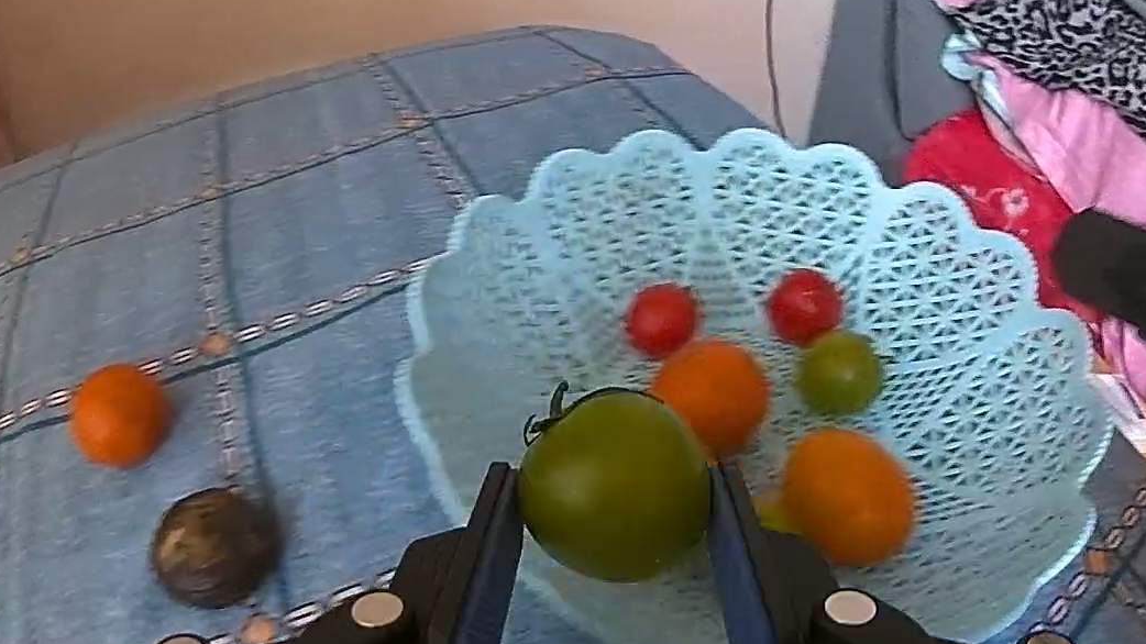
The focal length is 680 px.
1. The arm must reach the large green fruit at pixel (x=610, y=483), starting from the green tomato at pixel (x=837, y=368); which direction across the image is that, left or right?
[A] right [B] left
B
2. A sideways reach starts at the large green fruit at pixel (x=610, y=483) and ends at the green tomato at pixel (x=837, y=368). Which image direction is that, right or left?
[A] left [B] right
B
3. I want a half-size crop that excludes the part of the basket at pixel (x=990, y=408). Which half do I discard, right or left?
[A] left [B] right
B
